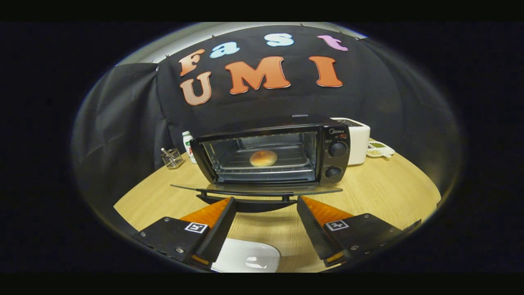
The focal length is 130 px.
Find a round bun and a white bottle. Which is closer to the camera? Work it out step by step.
Round bun: at (263, 159), depth ~ 33.5 cm
White bottle: at (186, 135), depth ~ 54.7 cm
Depths: 33.5 < 54.7
Answer: round bun
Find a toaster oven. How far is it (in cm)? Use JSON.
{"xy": [233, 150], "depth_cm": 45.3}
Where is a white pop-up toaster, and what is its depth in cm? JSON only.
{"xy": [359, 129], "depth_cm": 31.8}
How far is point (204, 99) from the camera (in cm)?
84.1
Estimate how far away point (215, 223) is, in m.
0.089
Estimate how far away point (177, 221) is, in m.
0.073
